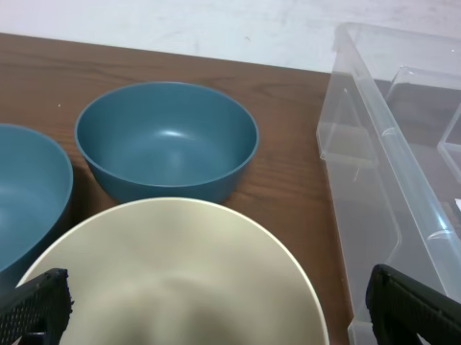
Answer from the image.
Query: What lateral offset separates the white bowl near <187, 278> from the gripper's fingertips in centimeters?
Result: 1.7 centimeters left.
Query: The white bowl near <187, 278> — how far ahead of the fingertips along the approach axis in centimeters?
Result: 10.0 centimeters.
Query: Is the blue bowl near <168, 134> at a distance of less than 16 centimeters from the tips of the gripper fingers? Return a boolean.
Result: False
